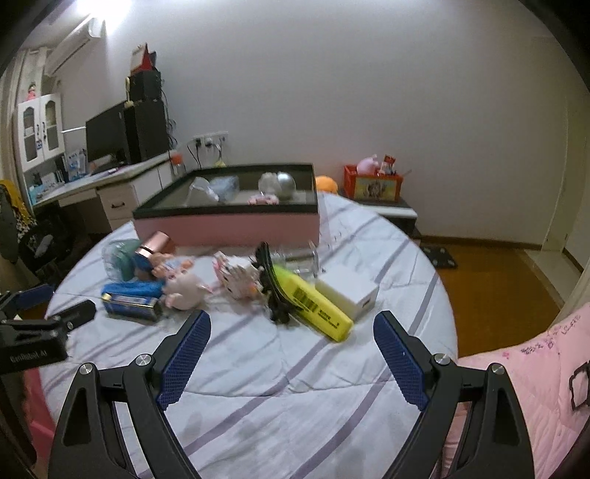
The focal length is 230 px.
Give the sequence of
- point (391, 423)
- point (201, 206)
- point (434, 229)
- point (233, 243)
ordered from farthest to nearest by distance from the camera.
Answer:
point (434, 229) > point (233, 243) > point (201, 206) > point (391, 423)

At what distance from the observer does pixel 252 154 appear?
4.336ft

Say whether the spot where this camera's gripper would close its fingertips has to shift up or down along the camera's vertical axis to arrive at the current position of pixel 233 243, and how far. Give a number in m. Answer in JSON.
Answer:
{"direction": "up", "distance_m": 0.049}

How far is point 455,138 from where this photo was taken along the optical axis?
1.13 m

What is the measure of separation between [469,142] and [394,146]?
26.03 inches

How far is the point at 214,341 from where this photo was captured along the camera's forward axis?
0.17 meters

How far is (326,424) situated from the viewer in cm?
11.4

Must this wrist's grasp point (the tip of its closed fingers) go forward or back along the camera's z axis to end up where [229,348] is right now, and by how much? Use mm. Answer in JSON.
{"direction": "forward", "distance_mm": 40}

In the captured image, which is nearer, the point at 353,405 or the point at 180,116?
the point at 353,405

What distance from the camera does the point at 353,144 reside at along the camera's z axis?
4.113 feet

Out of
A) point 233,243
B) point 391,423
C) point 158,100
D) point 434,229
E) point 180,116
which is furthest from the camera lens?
point 434,229

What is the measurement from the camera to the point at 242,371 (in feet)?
0.49

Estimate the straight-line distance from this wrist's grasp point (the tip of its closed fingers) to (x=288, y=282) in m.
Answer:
0.08

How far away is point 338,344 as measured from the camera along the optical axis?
16.8cm

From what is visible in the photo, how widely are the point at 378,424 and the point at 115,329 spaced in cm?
24.6

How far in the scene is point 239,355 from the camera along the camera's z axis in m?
0.16

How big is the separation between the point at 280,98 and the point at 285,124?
0.562ft

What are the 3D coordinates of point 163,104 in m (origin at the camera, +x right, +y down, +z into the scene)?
(-0.800, -0.932, 1.041)

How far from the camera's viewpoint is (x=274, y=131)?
123.5cm

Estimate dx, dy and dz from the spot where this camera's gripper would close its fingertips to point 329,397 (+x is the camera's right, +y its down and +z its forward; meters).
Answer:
(0.026, 0.062, 0.002)

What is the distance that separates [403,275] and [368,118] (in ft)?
4.23

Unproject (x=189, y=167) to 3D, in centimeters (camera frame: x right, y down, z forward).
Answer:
(-68.0, -57.6, 135.7)

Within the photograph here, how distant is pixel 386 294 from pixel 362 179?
1.10 meters

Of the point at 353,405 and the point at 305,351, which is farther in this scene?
the point at 305,351

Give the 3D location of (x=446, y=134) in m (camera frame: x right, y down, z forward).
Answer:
(1.070, -0.807, 1.126)

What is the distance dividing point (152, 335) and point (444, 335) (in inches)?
10.59

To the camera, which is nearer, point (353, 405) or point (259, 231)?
point (353, 405)
